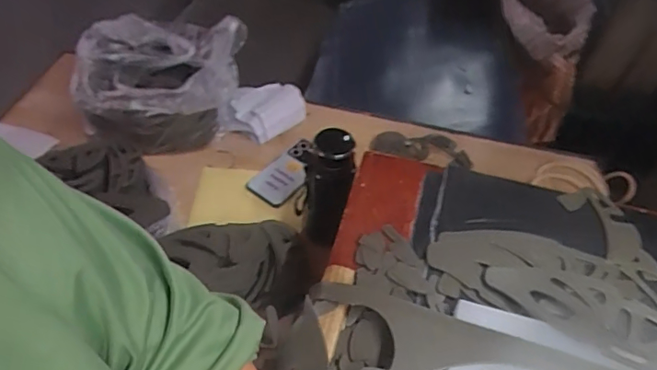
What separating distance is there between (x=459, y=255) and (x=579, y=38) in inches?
65.14

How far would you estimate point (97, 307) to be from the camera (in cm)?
26.4

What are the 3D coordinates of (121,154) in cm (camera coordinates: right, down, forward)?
(-36.2, -5.4, 91.5)

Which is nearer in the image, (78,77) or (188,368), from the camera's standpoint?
(188,368)

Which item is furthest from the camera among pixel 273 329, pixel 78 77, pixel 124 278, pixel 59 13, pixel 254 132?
pixel 59 13

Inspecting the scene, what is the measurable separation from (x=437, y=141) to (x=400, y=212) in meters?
0.476

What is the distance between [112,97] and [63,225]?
663 millimetres

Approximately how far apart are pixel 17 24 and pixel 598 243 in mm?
1357

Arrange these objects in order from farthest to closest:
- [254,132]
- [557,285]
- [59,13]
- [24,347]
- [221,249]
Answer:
[59,13] > [254,132] > [221,249] > [557,285] > [24,347]

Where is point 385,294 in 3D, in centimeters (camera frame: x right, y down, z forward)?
(5.8, 11.2, 54.0)

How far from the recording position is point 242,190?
976 millimetres

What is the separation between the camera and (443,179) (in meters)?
0.671

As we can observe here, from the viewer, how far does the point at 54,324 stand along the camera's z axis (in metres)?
0.240

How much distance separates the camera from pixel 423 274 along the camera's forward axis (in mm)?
580

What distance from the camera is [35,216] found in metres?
0.247

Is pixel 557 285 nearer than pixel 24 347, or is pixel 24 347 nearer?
pixel 24 347

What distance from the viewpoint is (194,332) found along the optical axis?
0.326 metres

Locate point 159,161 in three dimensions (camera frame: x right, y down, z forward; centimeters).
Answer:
(-32.5, -4.5, 101.0)

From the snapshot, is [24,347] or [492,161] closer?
[24,347]

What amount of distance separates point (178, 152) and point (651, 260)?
32.04 inches

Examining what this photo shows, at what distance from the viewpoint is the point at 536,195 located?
0.665 metres

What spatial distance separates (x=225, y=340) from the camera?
339 millimetres

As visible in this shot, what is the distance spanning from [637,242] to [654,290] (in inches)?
2.34
